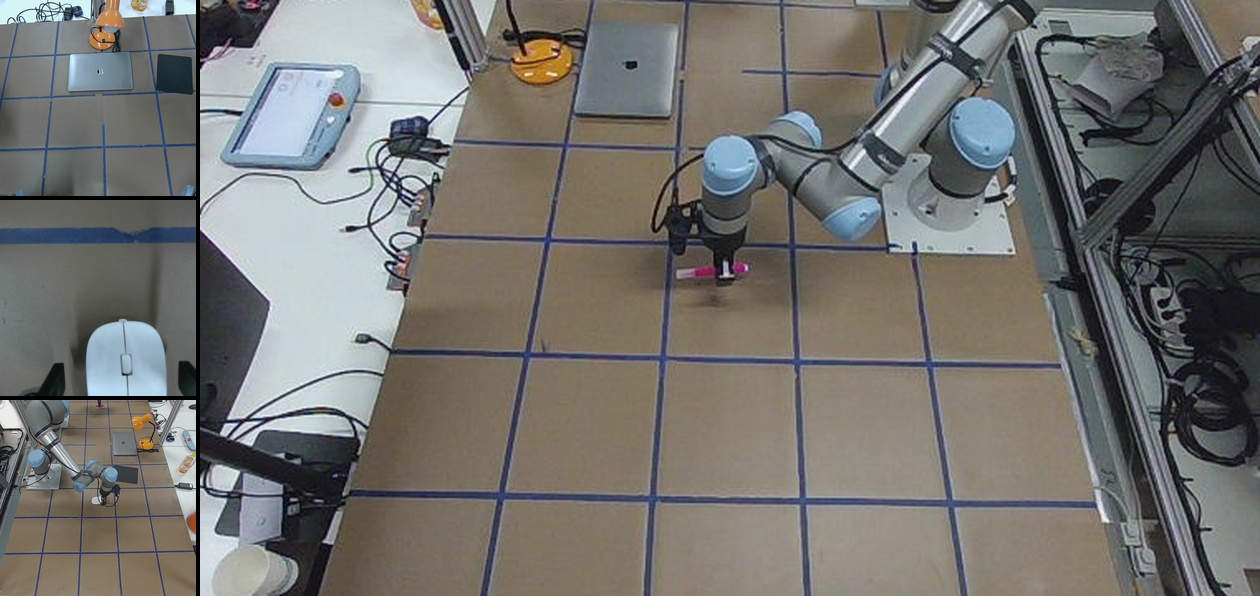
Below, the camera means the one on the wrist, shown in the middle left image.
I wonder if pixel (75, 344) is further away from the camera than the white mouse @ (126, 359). yes
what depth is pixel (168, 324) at 0.145 metres from the camera.
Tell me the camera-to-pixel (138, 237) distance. The camera is 0.127 metres from pixel (138, 237).
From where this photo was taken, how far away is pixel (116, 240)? It's roughly 0.128 metres from the lens.
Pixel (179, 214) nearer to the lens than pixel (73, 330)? yes
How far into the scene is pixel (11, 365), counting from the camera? About 0.159 metres.
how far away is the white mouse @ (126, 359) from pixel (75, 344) About 0.044 metres apart.
